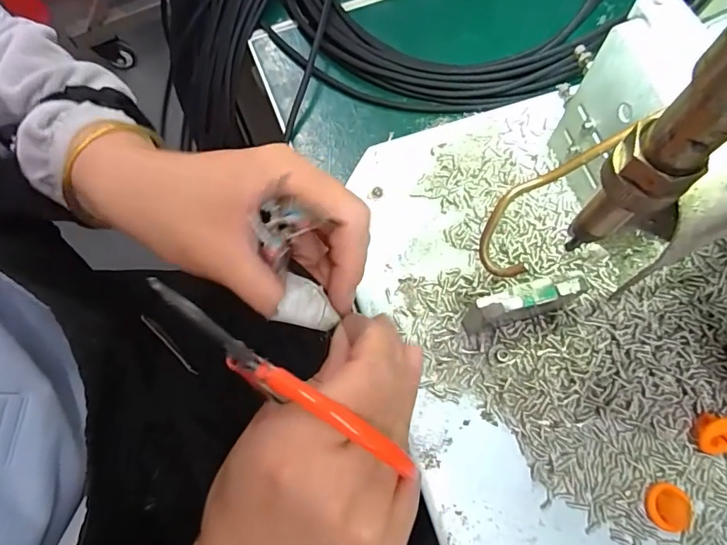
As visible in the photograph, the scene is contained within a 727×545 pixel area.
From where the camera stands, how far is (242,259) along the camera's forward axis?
18.9cm

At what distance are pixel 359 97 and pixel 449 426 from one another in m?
0.210

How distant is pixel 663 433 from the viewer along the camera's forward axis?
224 millimetres

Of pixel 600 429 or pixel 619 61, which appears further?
pixel 600 429

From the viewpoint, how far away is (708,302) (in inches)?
9.55

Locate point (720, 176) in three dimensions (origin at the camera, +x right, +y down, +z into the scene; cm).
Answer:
(10.1, -2.7, 13.4)

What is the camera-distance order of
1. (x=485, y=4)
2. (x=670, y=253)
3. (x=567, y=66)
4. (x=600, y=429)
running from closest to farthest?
(x=670, y=253), (x=600, y=429), (x=567, y=66), (x=485, y=4)

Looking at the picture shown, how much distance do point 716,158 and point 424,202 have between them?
5.93 inches

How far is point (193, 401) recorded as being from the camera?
0.351 metres

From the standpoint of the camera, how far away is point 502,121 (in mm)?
286

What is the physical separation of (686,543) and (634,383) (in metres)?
0.072

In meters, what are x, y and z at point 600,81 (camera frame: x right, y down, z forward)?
(0.106, -0.085, 0.214)

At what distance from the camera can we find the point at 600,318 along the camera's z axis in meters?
0.238

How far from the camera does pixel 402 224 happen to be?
26.6cm

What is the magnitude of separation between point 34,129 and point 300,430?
7.36 inches

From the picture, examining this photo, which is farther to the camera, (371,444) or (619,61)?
(619,61)

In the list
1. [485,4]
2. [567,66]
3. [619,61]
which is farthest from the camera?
[485,4]

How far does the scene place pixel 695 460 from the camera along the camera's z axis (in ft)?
0.722

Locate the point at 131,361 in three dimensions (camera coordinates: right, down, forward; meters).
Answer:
(-0.168, 0.064, 0.342)

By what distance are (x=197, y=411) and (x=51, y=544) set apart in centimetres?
15.0

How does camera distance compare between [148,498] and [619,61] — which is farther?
[148,498]

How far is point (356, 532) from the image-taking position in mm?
156

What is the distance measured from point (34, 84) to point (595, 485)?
1.109 ft
